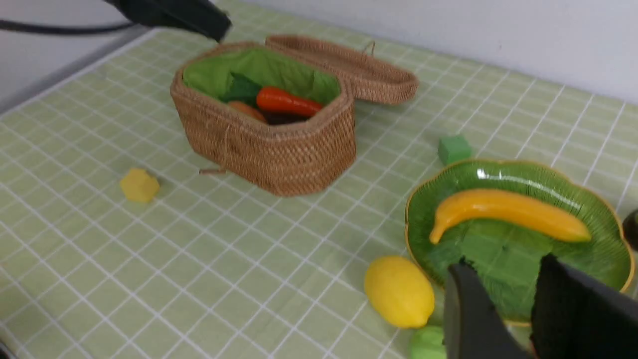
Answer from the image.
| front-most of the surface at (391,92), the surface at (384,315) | The surface at (384,315). |
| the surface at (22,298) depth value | 568 millimetres. |
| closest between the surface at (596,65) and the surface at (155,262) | The surface at (155,262). |
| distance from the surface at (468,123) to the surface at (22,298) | 677 millimetres. |
